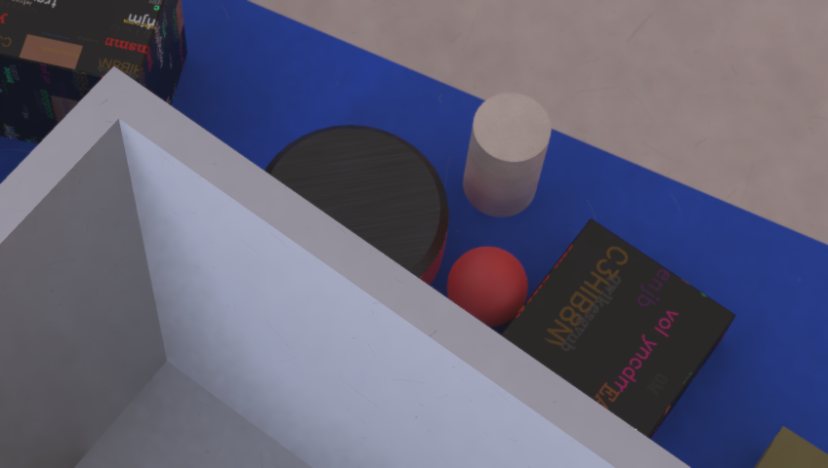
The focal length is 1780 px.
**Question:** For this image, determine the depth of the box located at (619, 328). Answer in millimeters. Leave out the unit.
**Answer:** 755

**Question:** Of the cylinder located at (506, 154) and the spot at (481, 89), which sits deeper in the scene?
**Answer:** spot at (481, 89)

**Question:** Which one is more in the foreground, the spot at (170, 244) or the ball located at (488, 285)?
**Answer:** spot at (170, 244)

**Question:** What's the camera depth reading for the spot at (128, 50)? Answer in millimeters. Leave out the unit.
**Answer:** 743

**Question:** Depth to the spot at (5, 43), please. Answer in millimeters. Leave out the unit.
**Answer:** 741

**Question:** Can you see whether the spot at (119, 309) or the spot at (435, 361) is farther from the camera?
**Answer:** spot at (119, 309)

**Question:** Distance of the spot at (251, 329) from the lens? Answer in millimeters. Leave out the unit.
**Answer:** 652

